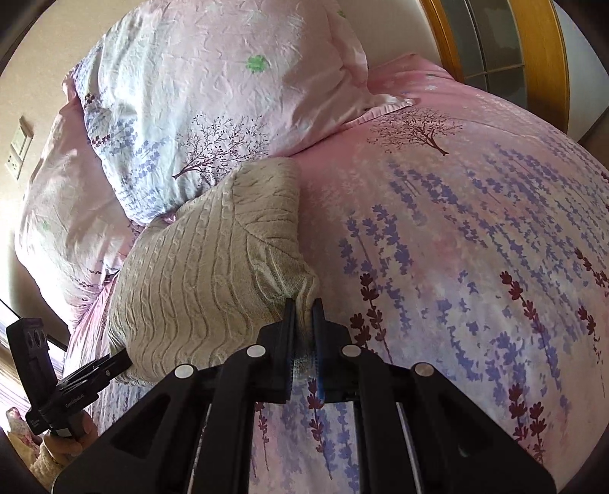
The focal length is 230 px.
Q: Is the pillow @ (x=198, y=95) nearer than 490mm to the camera or not?
A: yes
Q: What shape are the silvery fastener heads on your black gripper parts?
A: Round
Q: How much distance separates the camera from the surface at (x=316, y=439) (mm)? No need to be exact. Leave out the unit.
A: 92
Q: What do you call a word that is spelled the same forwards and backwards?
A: A word spelled the same in both directions is called a palindrome.
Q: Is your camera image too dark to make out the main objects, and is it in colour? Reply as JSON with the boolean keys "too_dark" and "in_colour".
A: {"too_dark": false, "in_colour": true}
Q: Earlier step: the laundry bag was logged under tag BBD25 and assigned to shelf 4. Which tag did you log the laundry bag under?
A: The laundry bag was logged under tag BBD25.
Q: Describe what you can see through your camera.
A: Black gripper jaws are at a beige cable-knit garment lying on a bed with floral-patterned bedding and pillows.
